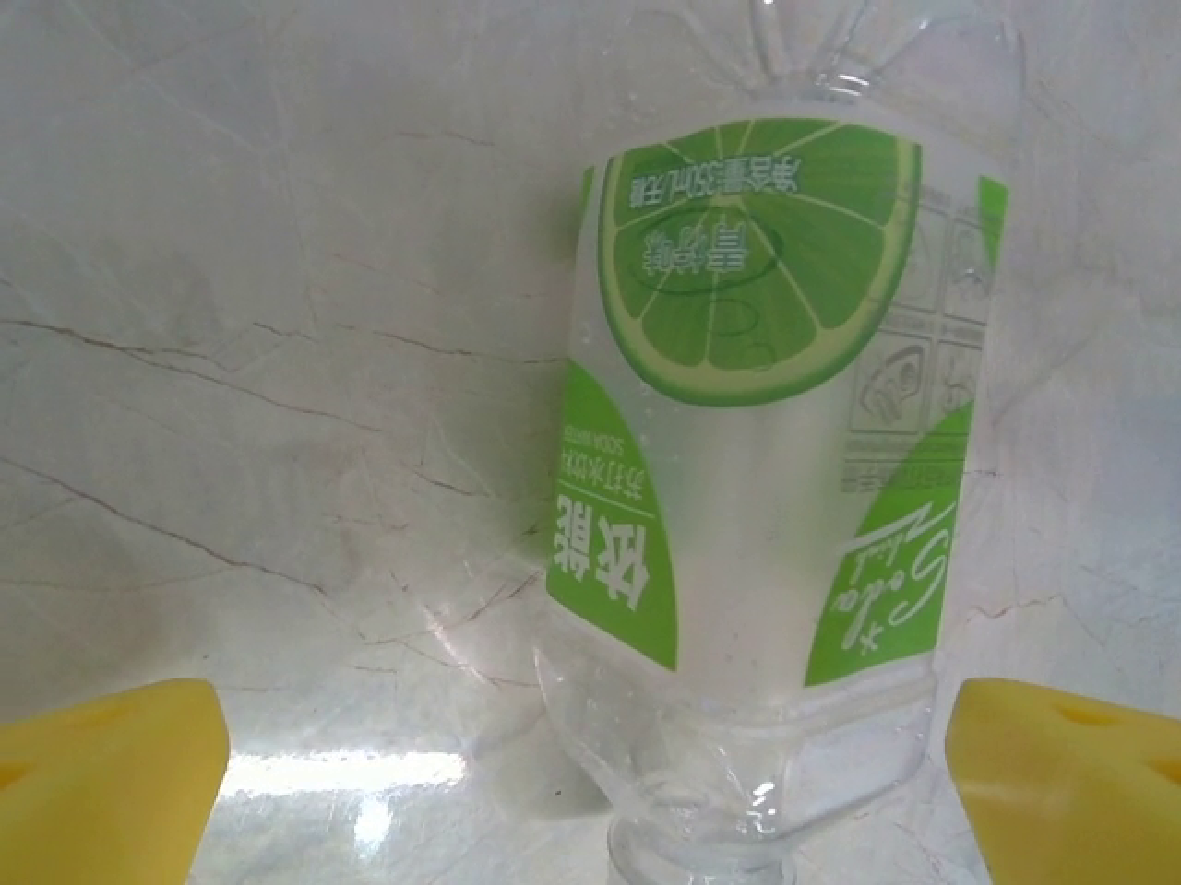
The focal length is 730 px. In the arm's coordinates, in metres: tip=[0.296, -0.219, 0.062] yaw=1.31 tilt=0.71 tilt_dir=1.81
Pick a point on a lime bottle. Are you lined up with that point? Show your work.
Lime bottle: pixel (775, 463)
Spot straight below the gripper: (438, 620)
Error right in the picture ≈ 0.020 m
Error up in the picture ≈ 0.033 m
Picture right, in the arm's axes = (cos(yaw), sin(yaw)) = (cos(1.31), sin(1.31)) = (0.258, 0.966)
Picture up, in the arm's axes = (-sin(yaw), cos(yaw)) = (-0.966, 0.258)
Move = error right × picture right + error up × picture up = 0.020 × (0.258, 0.966) + 0.033 × (-0.966, 0.258) = (-0.027, 0.028) m
New position = tip + move = (0.296, -0.219) + (-0.027, 0.028) = (0.269, -0.191) m
Length of the move = √((-0.027)² + 0.028²) = 0.039 m
Lined up (within 0.02 m)? 0.039 ≥ 0.02, so no
